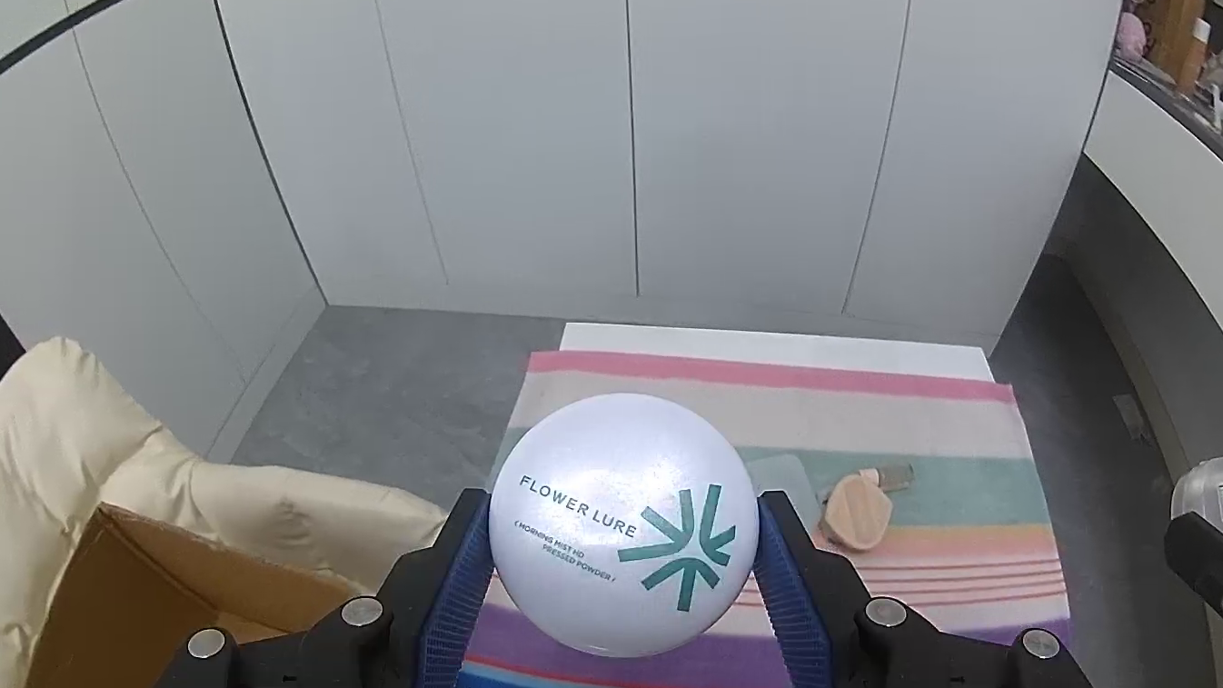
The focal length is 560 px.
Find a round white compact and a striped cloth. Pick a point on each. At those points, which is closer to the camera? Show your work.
Round white compact: at (623, 522), depth ≈ 10.7 cm
Striped cloth: at (896, 403), depth ≈ 57.5 cm
Compare the depths: 10.7 < 57.5
Closer: round white compact
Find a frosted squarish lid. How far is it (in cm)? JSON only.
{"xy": [782, 475], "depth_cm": 49.7}
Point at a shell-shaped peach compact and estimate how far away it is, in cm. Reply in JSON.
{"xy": [854, 507], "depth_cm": 46.0}
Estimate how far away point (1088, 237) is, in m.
1.362
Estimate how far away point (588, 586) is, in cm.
10.4
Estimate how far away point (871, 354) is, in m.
0.628
